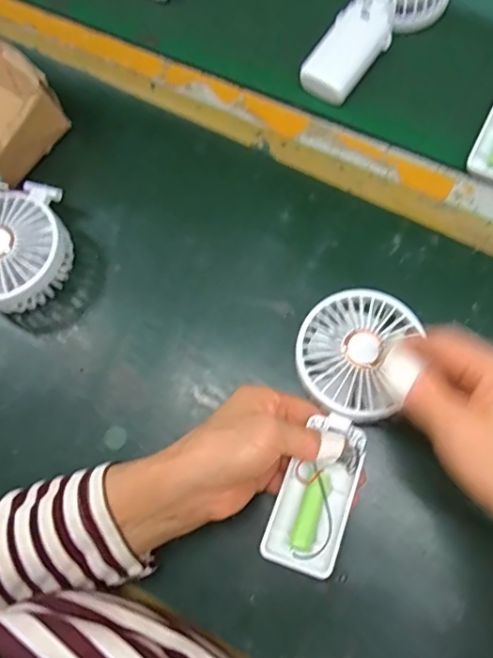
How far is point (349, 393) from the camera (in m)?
0.339
